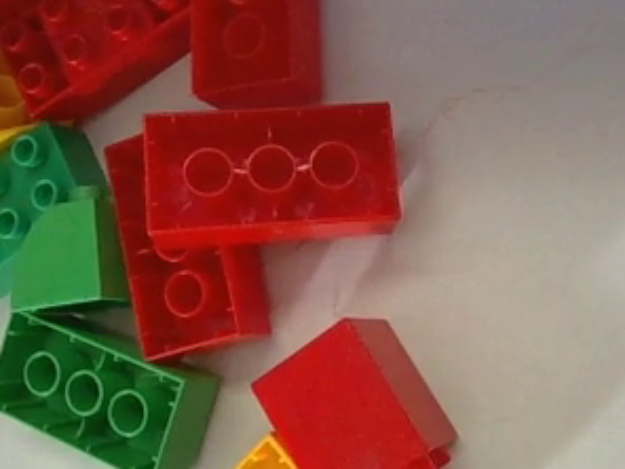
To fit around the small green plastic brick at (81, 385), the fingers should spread 3.5 centimeters.
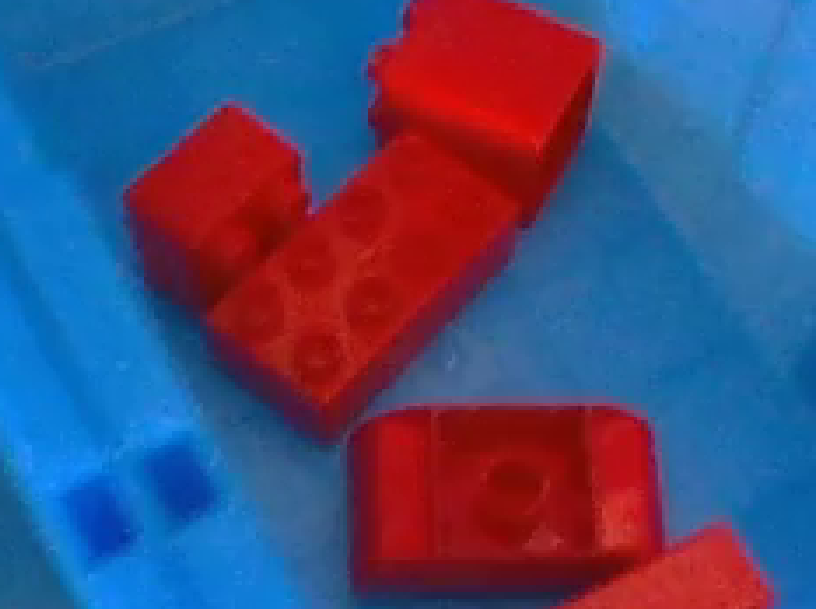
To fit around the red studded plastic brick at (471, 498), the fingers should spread 3.5 centimeters.
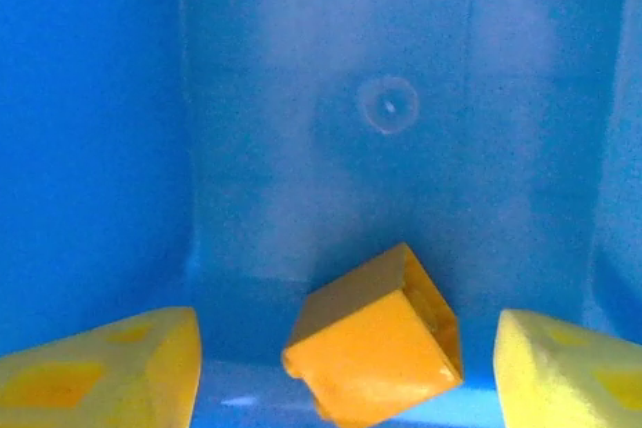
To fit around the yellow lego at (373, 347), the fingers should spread 4.8 centimeters.
